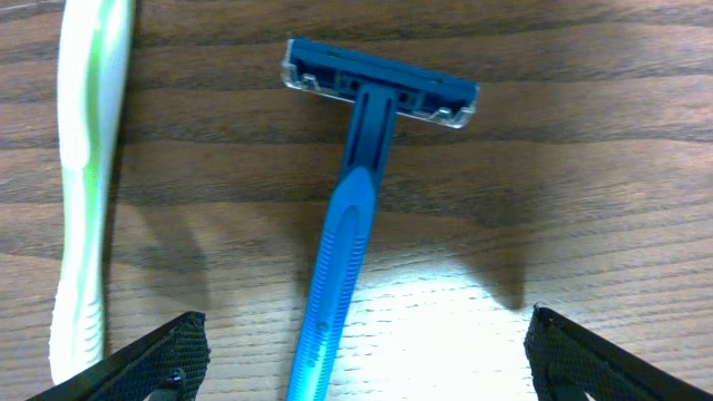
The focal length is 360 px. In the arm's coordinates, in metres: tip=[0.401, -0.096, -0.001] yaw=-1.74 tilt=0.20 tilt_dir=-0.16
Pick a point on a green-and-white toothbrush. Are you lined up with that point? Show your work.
Green-and-white toothbrush: pixel (86, 177)
Where the gripper would land: (356, 311)
Error right in the image: about -0.064 m
Error up in the image: about 0.041 m
Image right, in the arm's axes = (cos(yaw), sin(yaw)) = (cos(-1.74), sin(-1.74)) = (-0.168, -0.986)
Image up, in the arm's axes = (-sin(yaw), cos(yaw)) = (0.986, -0.168)
Move = error right * image right + error up * image up = -0.064 * (-0.168, -0.986) + 0.041 * (0.986, -0.168) = (0.051, 0.056) m
New position = tip + move = (0.401, -0.096) + (0.051, 0.056) = (0.452, -0.040) m
Length of the move = sqrt(0.051^2 + 0.056^2) = 0.076 m
Lined up (within 0.02 m)? 0.076 >= 0.02, so no
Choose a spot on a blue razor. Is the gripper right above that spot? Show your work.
Blue razor: pixel (348, 212)
Where the gripper would land: (356, 311)
Error right in the image: about -0.002 m
Error up in the image: about 0.035 m
Image right, in the arm's axes = (cos(yaw), sin(yaw)) = (cos(-1.74), sin(-1.74)) = (-0.168, -0.986)
Image up, in the arm's axes = (-sin(yaw), cos(yaw)) = (0.986, -0.168)
Move = error right * image right + error up * image up = -0.002 * (-0.168, -0.986) + 0.035 * (0.986, -0.168) = (0.035, -0.004) m
New position = tip + move = (0.401, -0.096) + (0.035, -0.004) = (0.436, -0.100) m
Length of the move = sqrt(0.035^2 + (-0.004)^2) = 0.035 m
Lined up (within 0.02 m)? 0.035 >= 0.02, so no
